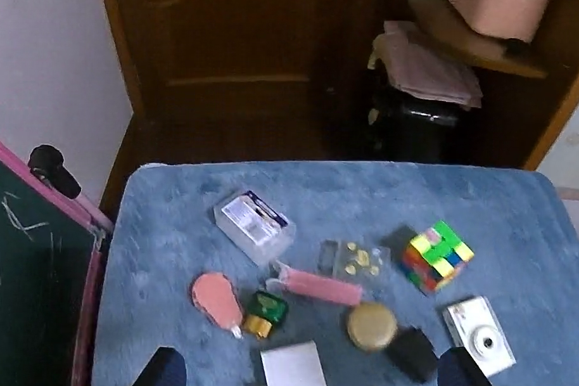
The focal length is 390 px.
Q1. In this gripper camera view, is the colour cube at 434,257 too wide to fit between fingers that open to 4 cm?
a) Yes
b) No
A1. a) Yes

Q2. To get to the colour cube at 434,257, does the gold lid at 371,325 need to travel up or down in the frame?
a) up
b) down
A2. a) up

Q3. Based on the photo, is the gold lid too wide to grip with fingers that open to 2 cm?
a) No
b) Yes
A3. b) Yes

